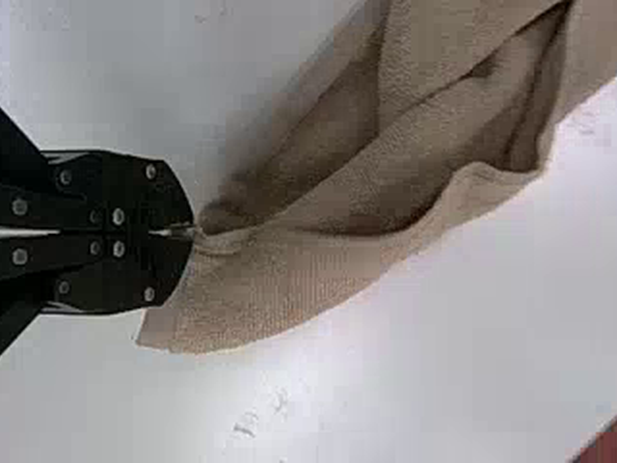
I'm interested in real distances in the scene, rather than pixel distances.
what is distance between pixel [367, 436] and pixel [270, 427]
84 mm.
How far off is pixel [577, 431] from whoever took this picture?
424 mm.
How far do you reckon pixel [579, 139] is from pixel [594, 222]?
78 mm.
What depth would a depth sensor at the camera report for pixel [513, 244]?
328 mm.
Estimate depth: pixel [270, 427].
321 mm.
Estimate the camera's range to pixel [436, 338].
335 mm.
